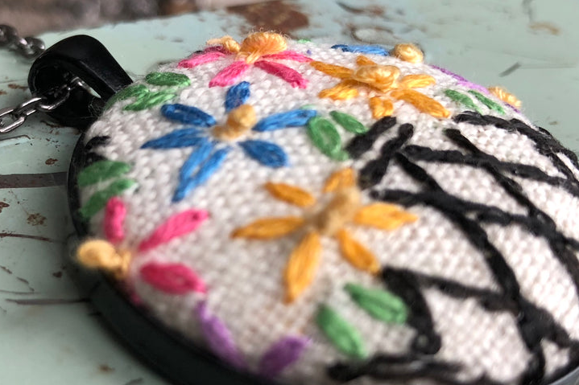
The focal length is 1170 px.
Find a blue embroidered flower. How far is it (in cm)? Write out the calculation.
Position in the image: (220, 134)
Edges: (141, 146), (313, 113)
Span in the image = √((313 - 141)² + (146 - 113)²) = 175 px
Real span ≈ 1.0 cm
Distance = focal length × real span / span in the image = 1170 × 1.0 / 175 = 6.7 cm
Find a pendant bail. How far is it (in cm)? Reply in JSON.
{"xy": [84, 69], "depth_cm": 8.0}
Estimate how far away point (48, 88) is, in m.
0.084
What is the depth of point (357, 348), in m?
0.059
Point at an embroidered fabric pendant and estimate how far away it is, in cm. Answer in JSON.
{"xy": [343, 241], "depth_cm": 6.1}
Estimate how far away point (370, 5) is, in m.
0.105
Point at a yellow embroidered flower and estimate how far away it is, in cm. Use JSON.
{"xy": [321, 225], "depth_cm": 6.1}
